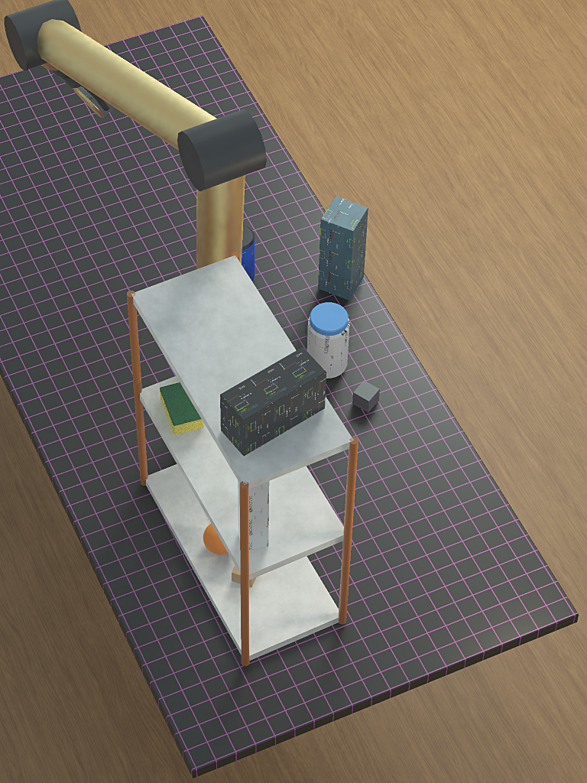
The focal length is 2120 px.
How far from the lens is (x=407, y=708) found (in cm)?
444.2

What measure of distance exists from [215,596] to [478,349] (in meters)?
1.404

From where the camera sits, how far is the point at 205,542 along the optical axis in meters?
3.860

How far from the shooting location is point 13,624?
455.0 centimetres

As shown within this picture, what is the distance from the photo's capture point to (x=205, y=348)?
3491mm

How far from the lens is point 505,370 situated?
4.986 m

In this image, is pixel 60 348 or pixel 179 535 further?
pixel 60 348

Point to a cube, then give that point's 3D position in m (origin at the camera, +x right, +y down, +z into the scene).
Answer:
[365,396], at (0.139, 0.010, 4.085)

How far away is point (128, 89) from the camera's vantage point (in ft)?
11.931

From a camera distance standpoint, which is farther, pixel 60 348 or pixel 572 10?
pixel 572 10

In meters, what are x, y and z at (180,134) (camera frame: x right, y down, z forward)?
(-0.185, -0.421, 3.480)

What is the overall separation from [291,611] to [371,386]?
1.698 feet

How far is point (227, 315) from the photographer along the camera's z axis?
3534 mm

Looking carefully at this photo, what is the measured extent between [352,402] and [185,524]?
431 mm

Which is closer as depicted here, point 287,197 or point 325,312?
point 325,312

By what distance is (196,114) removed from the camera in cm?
352.3

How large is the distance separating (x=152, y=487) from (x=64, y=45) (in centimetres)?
83.0

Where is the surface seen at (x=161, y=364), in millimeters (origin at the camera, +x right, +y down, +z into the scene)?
(-259, -53, 4171)
